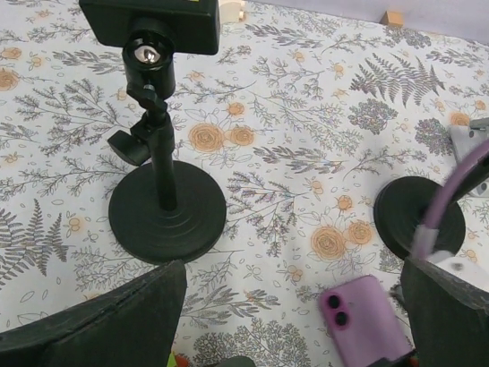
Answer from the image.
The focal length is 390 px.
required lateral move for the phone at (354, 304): right
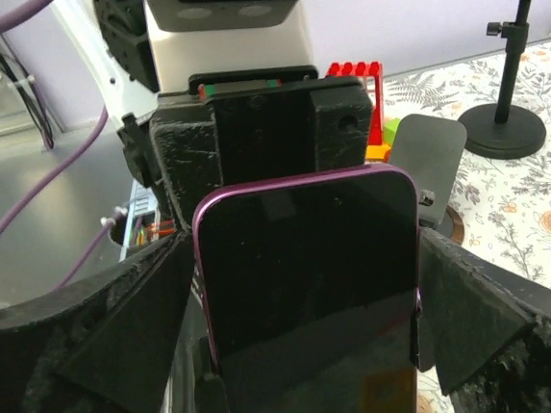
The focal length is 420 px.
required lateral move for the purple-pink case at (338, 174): right
